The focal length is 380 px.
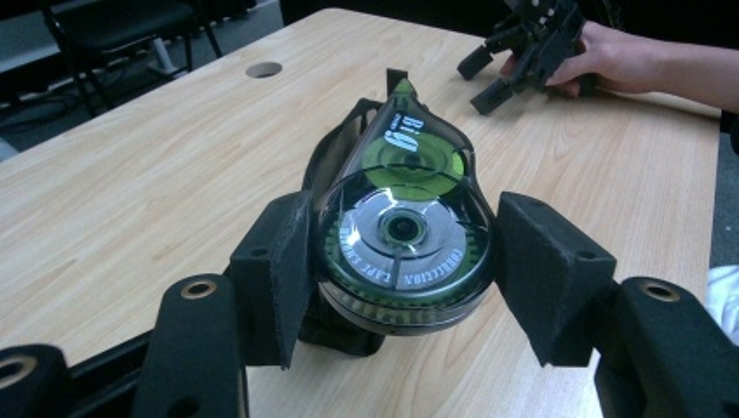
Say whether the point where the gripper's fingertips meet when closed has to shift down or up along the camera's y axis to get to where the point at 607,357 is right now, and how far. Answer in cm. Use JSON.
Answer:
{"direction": "down", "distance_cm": 1.9}

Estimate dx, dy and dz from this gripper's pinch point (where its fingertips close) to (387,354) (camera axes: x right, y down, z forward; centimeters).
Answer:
(0.2, 8.2, 12.0)

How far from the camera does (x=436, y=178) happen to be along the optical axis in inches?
3.92

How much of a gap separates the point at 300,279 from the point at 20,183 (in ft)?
1.396

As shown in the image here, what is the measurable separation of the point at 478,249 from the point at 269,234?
4.9cm

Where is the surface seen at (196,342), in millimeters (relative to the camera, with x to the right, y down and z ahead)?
(-25, 19, 55)

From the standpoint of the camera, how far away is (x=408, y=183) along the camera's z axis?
98 mm

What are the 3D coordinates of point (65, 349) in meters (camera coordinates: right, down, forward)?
(-0.197, 0.090, 0.242)

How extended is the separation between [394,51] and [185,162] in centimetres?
33.0

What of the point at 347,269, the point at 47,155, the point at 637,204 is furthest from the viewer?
the point at 47,155

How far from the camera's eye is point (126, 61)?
185.7 cm

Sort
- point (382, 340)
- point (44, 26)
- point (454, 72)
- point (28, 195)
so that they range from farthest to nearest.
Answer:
point (44, 26) > point (454, 72) > point (28, 195) > point (382, 340)

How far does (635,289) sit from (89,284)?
33.2cm

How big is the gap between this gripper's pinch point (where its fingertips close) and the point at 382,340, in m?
0.135

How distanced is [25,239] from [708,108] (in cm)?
68.6

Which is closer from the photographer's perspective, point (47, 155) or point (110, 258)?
point (110, 258)

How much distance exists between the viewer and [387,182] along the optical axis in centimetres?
9.8

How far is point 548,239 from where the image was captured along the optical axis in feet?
0.251

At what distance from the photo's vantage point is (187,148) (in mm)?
392

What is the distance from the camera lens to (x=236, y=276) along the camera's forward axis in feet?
0.230

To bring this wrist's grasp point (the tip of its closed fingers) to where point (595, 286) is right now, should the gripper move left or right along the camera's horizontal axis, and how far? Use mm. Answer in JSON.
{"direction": "right", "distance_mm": 33}

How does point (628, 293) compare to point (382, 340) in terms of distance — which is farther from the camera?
point (382, 340)

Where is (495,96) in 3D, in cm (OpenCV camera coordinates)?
(13.2, -11.8, 39.6)

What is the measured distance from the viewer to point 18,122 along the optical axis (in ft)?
5.051

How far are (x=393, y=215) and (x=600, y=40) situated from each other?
0.410m

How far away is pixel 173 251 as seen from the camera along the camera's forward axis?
11.65 inches

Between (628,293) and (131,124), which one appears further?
(131,124)
